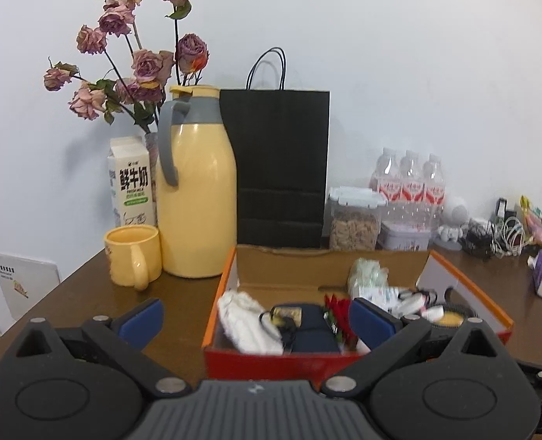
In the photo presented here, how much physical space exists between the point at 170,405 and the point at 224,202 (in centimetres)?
43.2

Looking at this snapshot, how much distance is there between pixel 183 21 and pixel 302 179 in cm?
49.5

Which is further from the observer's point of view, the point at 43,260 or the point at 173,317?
the point at 43,260

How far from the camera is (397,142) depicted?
0.650m

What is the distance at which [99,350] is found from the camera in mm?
69

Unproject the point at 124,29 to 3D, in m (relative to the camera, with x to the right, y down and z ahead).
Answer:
(-0.247, -0.334, 0.377)

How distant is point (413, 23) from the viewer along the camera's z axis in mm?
556

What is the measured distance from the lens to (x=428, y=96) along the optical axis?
0.612 metres

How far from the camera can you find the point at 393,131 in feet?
2.109

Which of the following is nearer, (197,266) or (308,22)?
(197,266)

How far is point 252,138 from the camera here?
1.841 ft

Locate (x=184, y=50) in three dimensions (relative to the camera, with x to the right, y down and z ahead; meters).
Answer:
(-0.146, -0.299, 0.431)

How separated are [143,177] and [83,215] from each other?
362mm

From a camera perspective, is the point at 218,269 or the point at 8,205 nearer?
the point at 218,269

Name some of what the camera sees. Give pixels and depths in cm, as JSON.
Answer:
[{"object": "dark blue pouch", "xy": [313, 330], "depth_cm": 30.2}, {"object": "crumpled white cloth", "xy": [247, 321], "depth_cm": 26.0}]

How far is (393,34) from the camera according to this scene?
1.870 feet

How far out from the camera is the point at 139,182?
527 mm

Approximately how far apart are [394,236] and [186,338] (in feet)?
1.497
